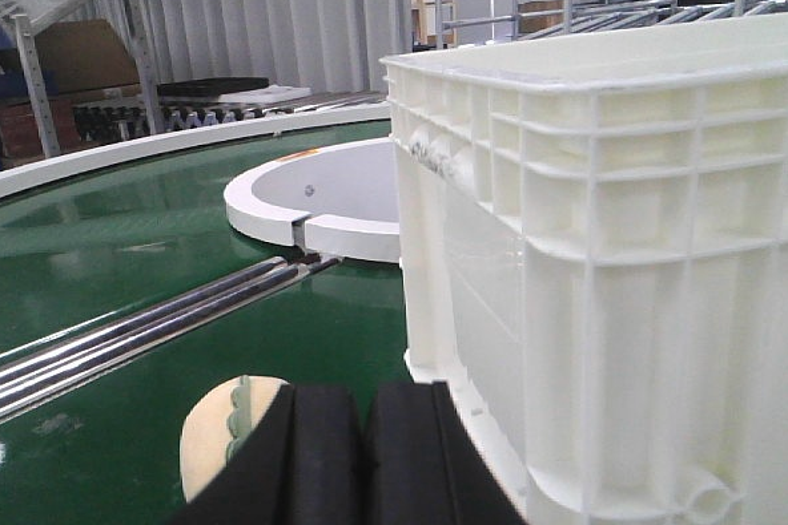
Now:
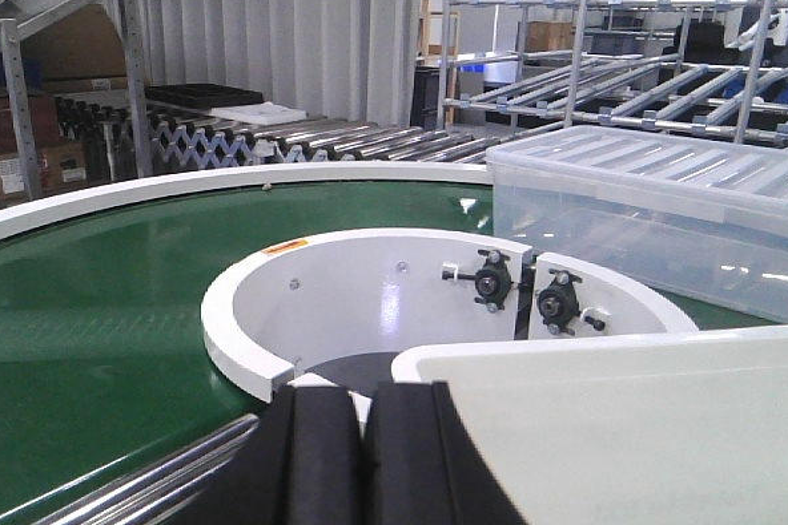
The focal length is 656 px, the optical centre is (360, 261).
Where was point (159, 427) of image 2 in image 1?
[194, 271]
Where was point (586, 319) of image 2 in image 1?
hidden
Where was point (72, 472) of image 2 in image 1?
[121, 300]
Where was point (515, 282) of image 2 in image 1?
hidden
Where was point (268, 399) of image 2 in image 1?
[289, 241]
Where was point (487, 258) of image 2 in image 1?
hidden
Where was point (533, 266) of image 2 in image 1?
hidden
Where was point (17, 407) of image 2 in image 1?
[66, 272]
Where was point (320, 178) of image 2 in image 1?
[327, 123]
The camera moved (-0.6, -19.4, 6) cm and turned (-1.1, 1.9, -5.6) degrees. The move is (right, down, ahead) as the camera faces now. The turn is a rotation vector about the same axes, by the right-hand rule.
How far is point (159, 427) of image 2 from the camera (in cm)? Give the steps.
In image 1: (194, 271)
Lens distortion: small
With the camera's turn undone = (194, 271) rotated by (1.1, -1.9, 5.6) degrees = (171, 241)
Shift in y = 241 - 427 = -186 px
Pixels from centre = 241 - 261 = -20 px
Depth = (focal length * move down - pixels from centre * move ahead) / shift = (656 * (-19.4) - (-20) * 6) / (-186) = (-12726.4 - (-120)) / (-186) = -12606.4 / (-186) = 67.8 cm
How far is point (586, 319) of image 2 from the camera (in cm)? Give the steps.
In image 1: hidden, so can't triangulate
Depth by eye ~ 98.3 cm
